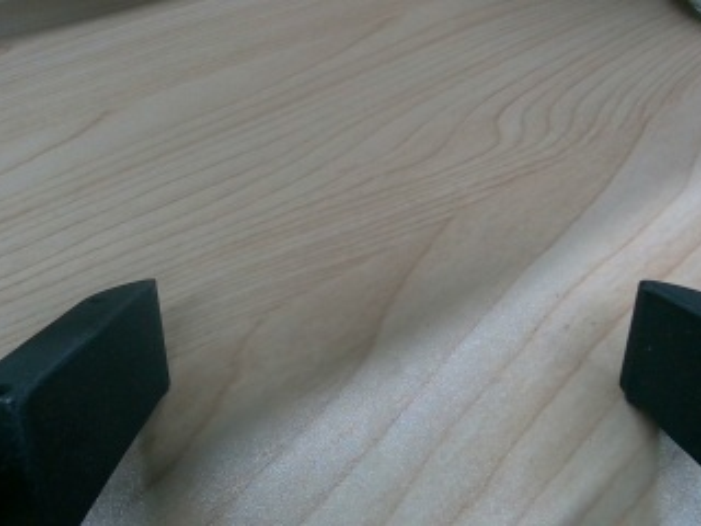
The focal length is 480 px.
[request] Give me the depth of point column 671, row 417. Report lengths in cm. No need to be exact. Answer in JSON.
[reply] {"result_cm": 8}
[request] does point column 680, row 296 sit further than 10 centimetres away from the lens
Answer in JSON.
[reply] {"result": false}
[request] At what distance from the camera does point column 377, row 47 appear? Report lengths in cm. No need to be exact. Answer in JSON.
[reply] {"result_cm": 21}
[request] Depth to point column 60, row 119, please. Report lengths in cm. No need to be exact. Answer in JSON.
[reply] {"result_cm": 18}
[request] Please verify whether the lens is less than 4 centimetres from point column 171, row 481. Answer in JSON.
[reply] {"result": false}
